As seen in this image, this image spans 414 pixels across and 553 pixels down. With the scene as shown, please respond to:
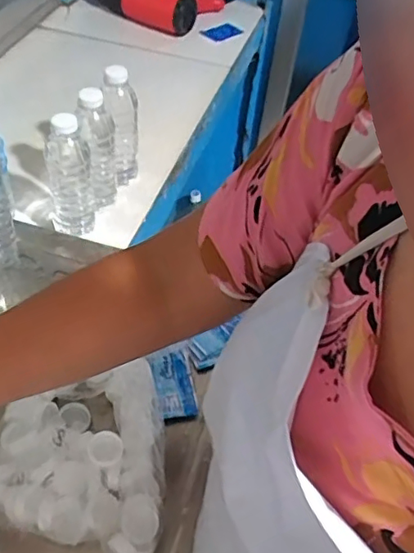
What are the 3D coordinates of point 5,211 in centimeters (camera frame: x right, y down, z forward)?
(-23.5, -7.6, 65.0)

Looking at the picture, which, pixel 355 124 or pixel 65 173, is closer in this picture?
pixel 355 124

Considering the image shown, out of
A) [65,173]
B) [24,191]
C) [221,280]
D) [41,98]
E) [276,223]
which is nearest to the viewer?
[276,223]

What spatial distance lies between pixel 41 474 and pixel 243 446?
249mm

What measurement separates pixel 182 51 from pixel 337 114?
3.153 ft

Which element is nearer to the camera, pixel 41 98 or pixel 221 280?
pixel 221 280

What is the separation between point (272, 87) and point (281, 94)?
54 mm

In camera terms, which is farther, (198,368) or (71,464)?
(198,368)

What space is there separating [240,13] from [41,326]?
110.7cm

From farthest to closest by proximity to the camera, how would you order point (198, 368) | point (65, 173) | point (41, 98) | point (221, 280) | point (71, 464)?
point (41, 98) → point (65, 173) → point (198, 368) → point (71, 464) → point (221, 280)

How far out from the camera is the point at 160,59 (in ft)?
3.719

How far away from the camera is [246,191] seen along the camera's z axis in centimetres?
34.5

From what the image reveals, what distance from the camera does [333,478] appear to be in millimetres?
252

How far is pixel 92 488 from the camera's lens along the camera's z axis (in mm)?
474

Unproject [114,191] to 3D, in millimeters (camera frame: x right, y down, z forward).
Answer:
(-132, -122, 809)

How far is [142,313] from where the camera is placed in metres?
0.407

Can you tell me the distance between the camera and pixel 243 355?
1.078ft

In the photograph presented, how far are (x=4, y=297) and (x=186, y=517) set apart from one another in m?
0.324

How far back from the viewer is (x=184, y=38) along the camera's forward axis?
1181 millimetres

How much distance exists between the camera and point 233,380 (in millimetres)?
333

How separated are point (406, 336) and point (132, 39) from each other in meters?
1.073

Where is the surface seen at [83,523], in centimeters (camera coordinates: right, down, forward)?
(-10.5, 21.0, 46.1)

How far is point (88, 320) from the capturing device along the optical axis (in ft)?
1.305
